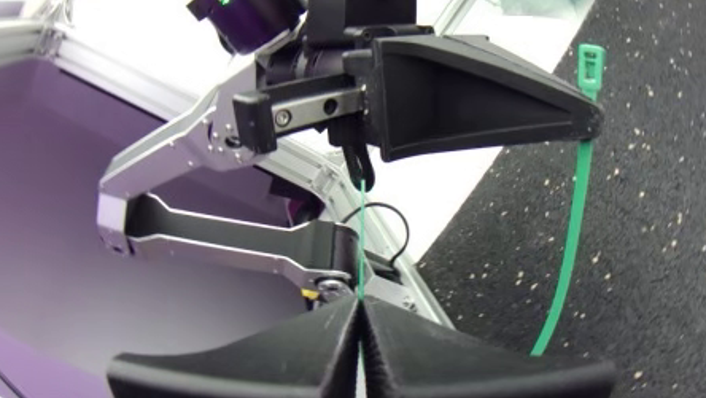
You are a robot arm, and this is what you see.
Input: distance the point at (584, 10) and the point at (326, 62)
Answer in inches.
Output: That's roughly 18 inches.
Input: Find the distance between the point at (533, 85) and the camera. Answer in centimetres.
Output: It's about 10 centimetres away.
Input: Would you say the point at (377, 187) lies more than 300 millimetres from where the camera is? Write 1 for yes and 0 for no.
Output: 1
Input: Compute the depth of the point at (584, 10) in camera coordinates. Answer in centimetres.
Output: Somewhere near 39 centimetres.
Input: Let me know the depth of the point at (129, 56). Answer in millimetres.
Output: Roughly 571 millimetres.
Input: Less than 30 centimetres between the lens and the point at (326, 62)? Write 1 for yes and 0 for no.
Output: 1
